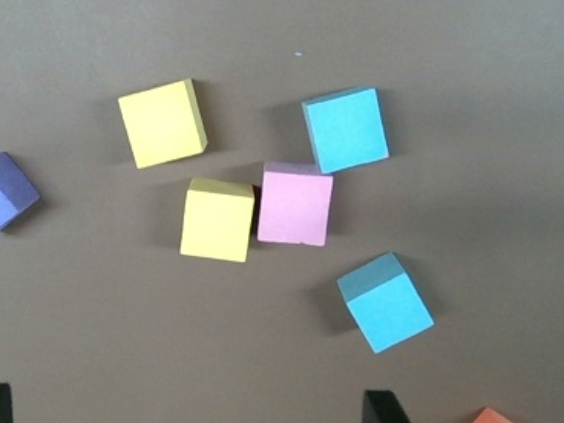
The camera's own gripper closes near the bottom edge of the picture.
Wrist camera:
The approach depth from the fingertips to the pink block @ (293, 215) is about 14.3 inches.
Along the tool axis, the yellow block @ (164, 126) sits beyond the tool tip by 14.1 inches.
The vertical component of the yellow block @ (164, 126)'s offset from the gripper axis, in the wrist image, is 3.6 inches up.
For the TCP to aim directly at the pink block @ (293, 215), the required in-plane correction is 2.7 inches to the right and 0.5 inches up.
